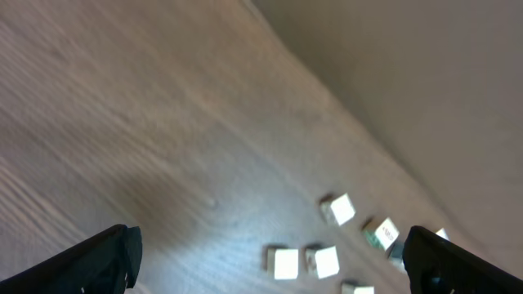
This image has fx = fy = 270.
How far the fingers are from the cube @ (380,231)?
34.3 cm

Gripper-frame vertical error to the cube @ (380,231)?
down: 20.3 cm

